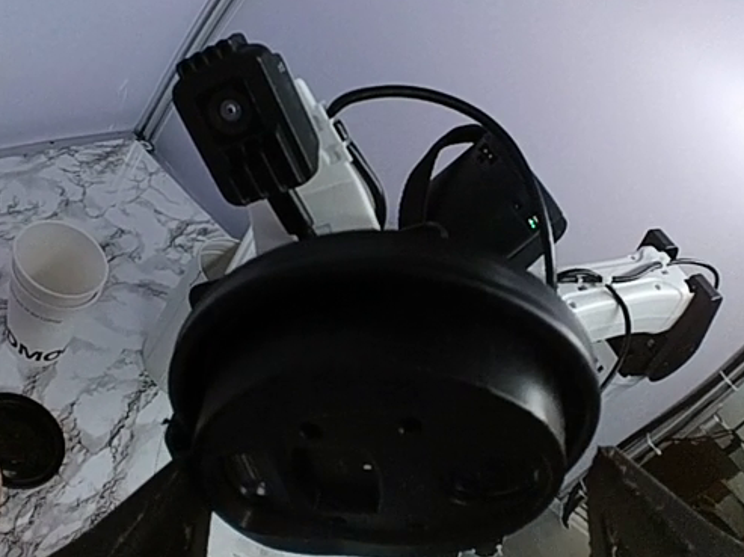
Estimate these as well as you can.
> Would turning the camera to the left make the black lid at (23,433) drift toward the edge of the frame?
no
> Scanning sideways across the image, starting from which edge, right or left, would the black lid at (23,433) turn up later?
right
> Taking min over x of the image's centre point and the cup at (59,266), which would be picked, the object or the centre?
the object
